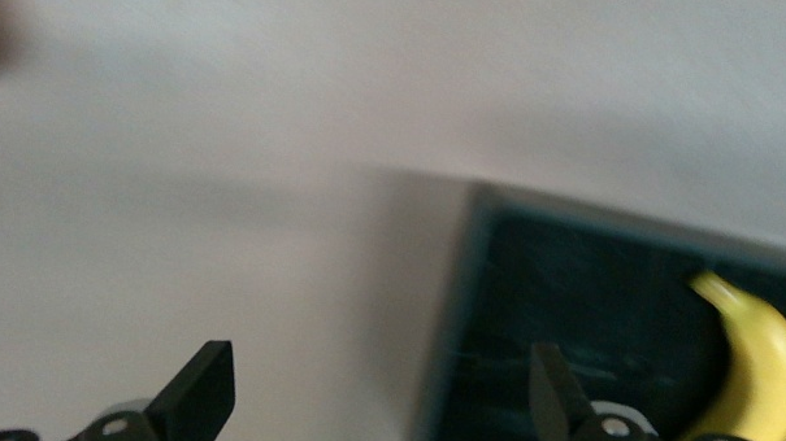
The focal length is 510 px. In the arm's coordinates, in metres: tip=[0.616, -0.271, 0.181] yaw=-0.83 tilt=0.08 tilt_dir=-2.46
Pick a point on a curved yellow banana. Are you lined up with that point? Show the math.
Curved yellow banana: at (760, 406)
Going straight down, the gripper lands at: (399, 224)
Offset right in the picture ~ 0.236 m
Offset up in the picture ~ -0.120 m
Picture right, in the arm's axes = (cos(yaw), sin(yaw)) = (cos(-0.83), sin(-0.83)) = (0.675, -0.738)
Picture up, in the arm's axes = (-sin(yaw), cos(yaw)) = (0.738, 0.675)
Move = offset right * picture right + offset up * picture up = 0.236 * (0.675, -0.738) + (-0.120) * (0.738, 0.675) = (0.071, -0.255) m
Goal = tip + move = (0.616, -0.271) + (0.071, -0.255) = (0.687, -0.526) m
Distance to move = sqrt(0.071**2 + (-0.255)**2) = 0.265 m
Lined up (within 0.02 m)? 0.265 >= 0.02, so no
